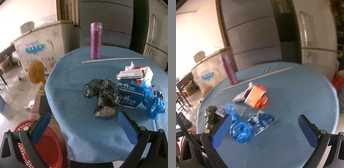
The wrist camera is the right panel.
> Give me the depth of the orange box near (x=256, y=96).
The depth is 318 mm.
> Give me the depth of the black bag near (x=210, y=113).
The depth is 296 mm.
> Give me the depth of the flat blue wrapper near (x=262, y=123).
The depth is 264 mm.
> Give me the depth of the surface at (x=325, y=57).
The depth is 664 mm.
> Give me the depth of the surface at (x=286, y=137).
The depth is 194 mm.
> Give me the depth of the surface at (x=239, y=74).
The depth is 716 mm.
